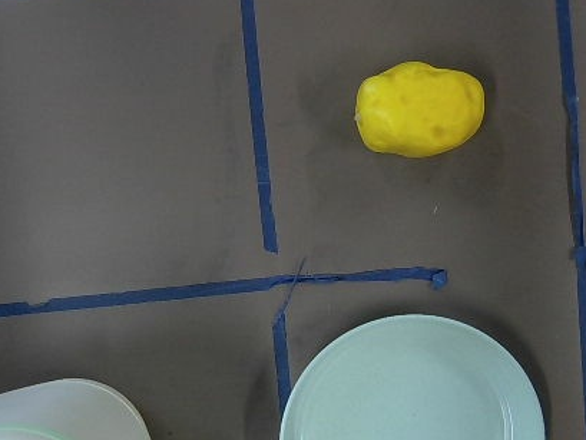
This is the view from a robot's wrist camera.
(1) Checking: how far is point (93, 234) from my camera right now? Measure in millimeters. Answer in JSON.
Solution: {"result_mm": 504}
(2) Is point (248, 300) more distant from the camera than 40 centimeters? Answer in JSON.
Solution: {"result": true}
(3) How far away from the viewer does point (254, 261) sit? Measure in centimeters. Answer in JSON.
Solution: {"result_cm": 50.9}
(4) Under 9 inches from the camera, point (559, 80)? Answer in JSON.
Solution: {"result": false}
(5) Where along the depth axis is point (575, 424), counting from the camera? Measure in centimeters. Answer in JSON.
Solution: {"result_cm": 51.9}
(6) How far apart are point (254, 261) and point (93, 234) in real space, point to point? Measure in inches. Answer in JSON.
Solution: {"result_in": 4.9}
